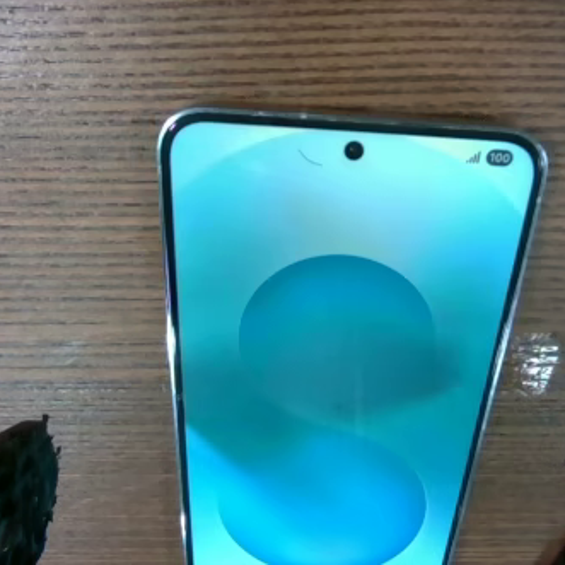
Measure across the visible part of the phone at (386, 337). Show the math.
True span ≈ 7.3 cm
Edge pixels: (168, 337), (506, 337)
Apparent span = 506 - 168 = 338 px
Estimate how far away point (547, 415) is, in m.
0.138
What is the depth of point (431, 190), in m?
0.104
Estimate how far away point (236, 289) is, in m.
0.113
